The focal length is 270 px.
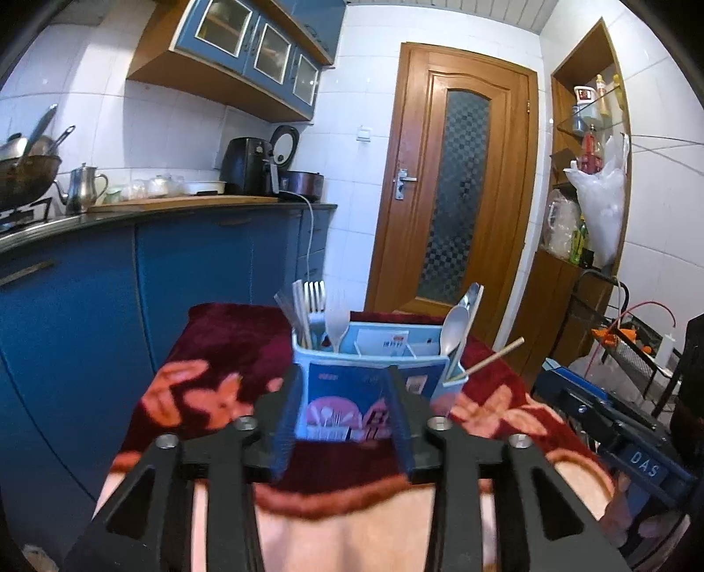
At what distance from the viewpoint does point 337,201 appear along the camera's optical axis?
1543 mm

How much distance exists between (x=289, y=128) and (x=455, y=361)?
1.519 meters

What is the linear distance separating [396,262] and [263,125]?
1.198 meters

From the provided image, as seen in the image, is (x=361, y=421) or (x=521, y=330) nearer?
(x=361, y=421)

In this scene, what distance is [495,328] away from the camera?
4.876 ft

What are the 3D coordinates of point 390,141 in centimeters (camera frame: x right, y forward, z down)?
(24.7, 132.5, -89.8)

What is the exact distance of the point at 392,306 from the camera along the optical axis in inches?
64.02

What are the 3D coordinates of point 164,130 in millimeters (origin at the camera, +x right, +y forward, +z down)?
(-768, 786, -726)

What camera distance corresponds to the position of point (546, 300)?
0.978 metres

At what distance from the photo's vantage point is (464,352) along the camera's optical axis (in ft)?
1.543

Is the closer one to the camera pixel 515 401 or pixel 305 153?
pixel 515 401

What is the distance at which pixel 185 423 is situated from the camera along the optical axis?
0.247m

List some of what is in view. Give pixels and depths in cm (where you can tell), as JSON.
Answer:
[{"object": "wok", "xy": [25, 171]}, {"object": "dark red flowered blanket", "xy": [229, 347], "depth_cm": 39.0}, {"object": "light blue utensil holder", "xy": [373, 357]}, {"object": "chopstick", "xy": [497, 354], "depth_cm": 25.9}, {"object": "wooden door", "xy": [456, 185], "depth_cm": 131.4}, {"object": "blue kitchen counter", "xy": [176, 215], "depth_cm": 54.0}]

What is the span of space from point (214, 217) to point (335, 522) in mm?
754

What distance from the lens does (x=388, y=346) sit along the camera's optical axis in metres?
0.297

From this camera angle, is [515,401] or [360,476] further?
[515,401]

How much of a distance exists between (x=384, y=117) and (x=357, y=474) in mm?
1641

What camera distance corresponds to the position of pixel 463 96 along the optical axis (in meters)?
1.111
